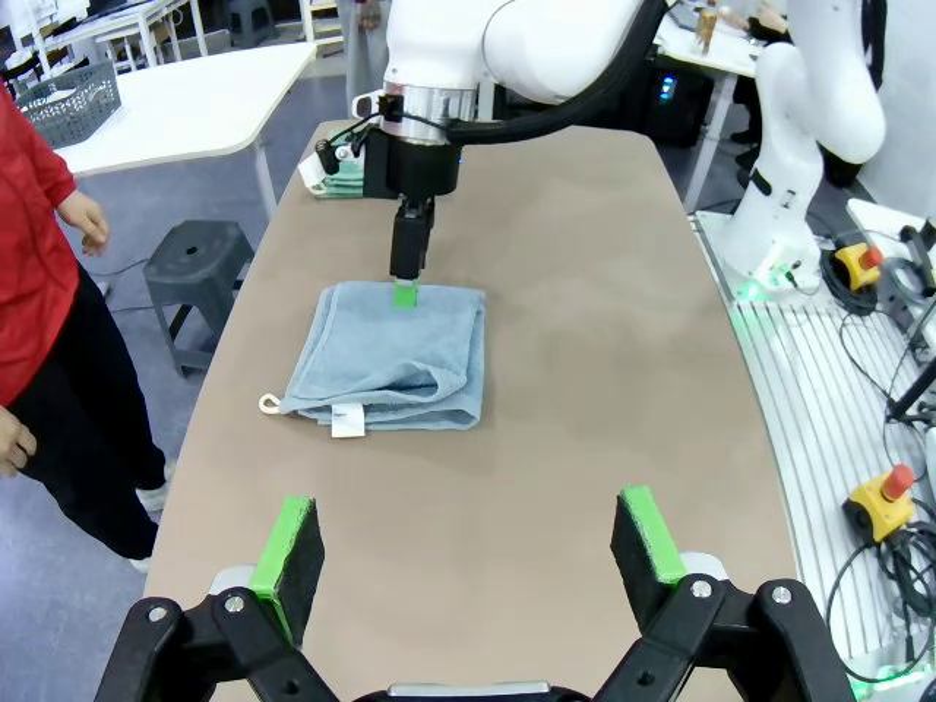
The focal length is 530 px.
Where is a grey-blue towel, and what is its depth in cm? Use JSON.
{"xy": [392, 359], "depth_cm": 54.6}
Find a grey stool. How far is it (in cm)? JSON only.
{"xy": [206, 263], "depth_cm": 129.6}
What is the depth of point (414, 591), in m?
0.402
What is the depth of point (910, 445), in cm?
64.3
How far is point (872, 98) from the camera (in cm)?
48.8
